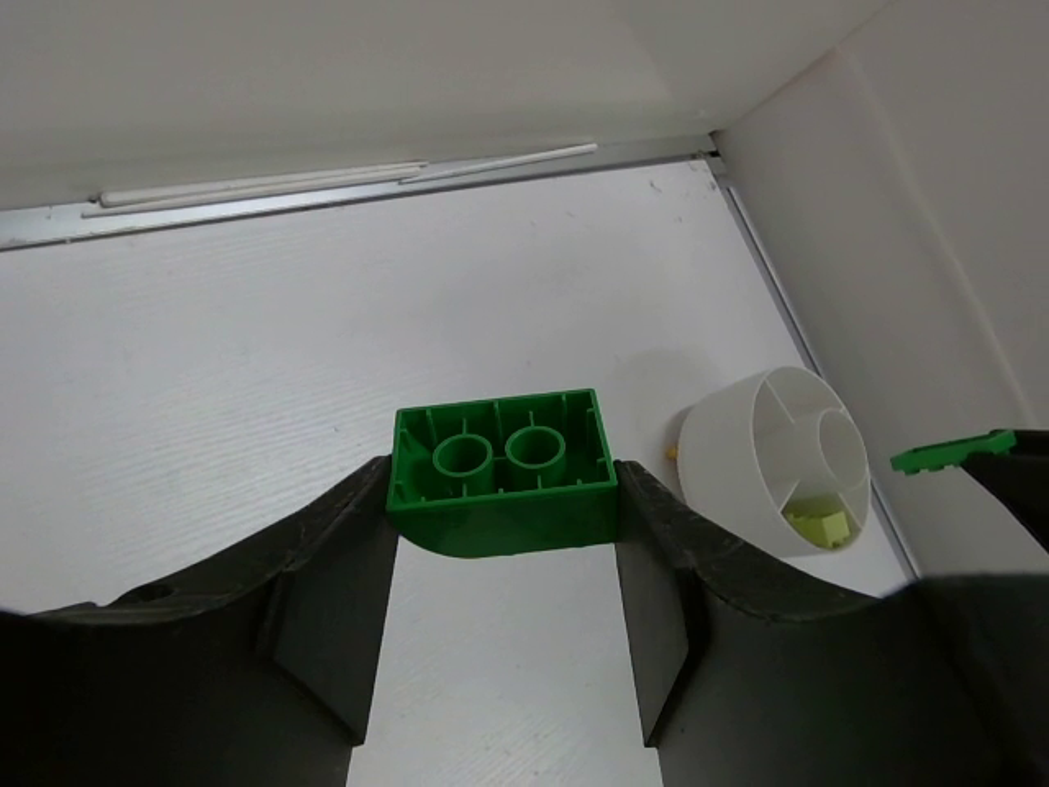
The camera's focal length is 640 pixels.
Operator: would the green brick at (497, 476) be more than 3 centimetres across
a: Yes
b: No
Robot: a
